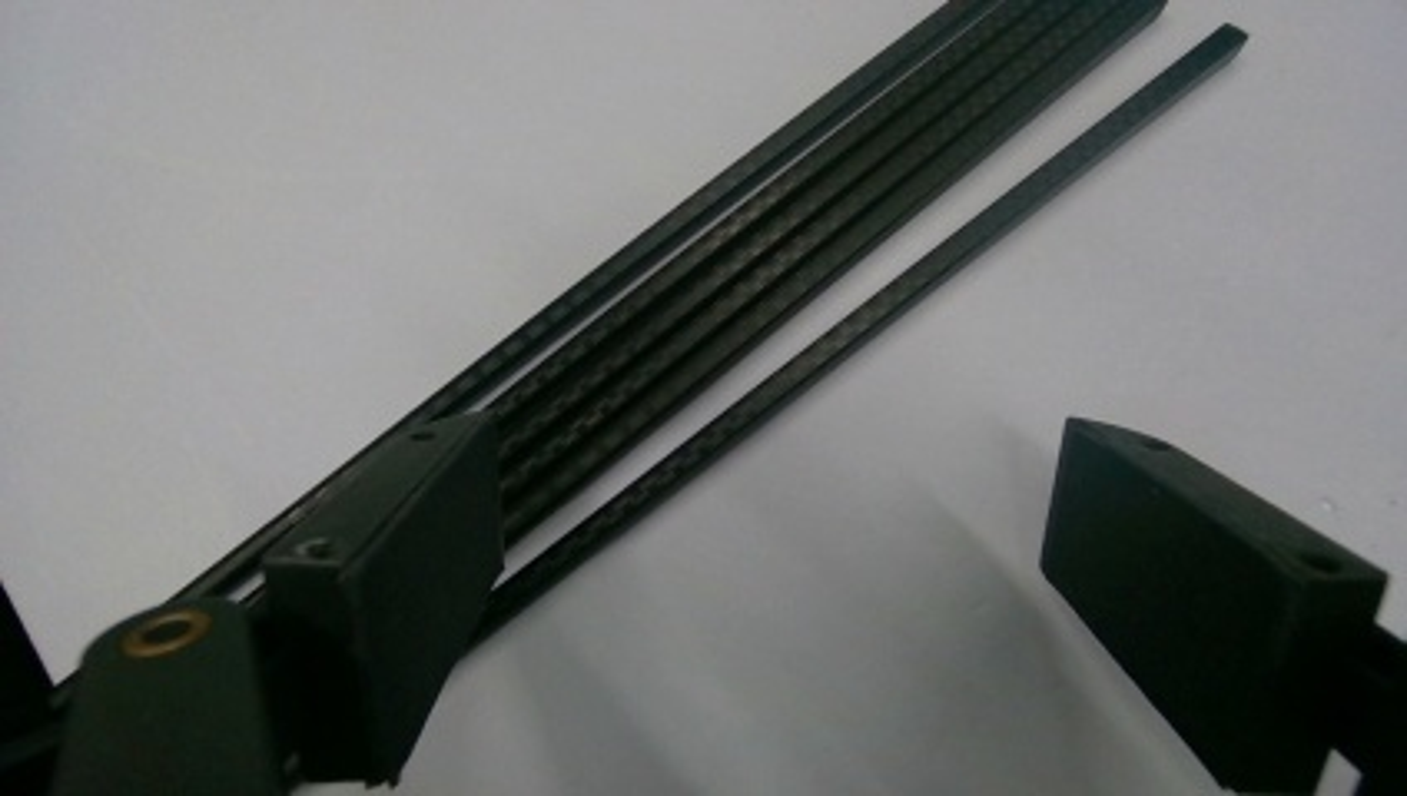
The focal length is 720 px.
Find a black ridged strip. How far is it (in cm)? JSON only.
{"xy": [1086, 38], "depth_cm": 15.5}
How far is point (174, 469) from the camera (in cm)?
11.9
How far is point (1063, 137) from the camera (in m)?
0.147
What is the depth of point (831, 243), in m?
0.134
